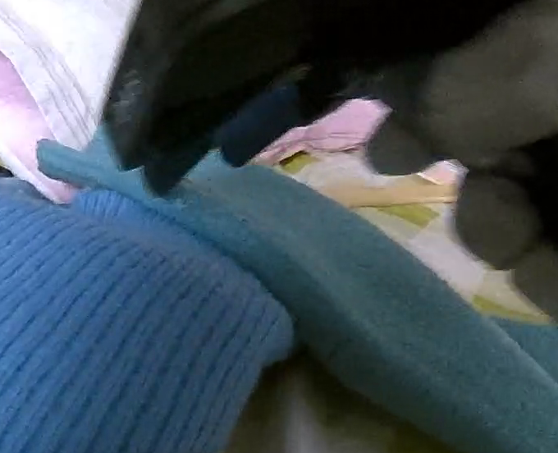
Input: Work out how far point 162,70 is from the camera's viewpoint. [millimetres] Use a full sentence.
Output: Along the camera's viewing axis, point 162,70 is 128 mm out.
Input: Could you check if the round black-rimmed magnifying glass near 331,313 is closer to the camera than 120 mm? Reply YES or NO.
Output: I can't answer that: there isn't a round black-rimmed magnifying glass in the photo.
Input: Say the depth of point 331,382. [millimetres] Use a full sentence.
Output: Point 331,382 appears at a camera distance of 261 mm.
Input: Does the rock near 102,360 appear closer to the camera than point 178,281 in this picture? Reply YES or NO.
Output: No rock in view, so I can't say.
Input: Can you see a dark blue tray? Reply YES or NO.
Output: NO.
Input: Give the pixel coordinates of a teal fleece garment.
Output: 405,325
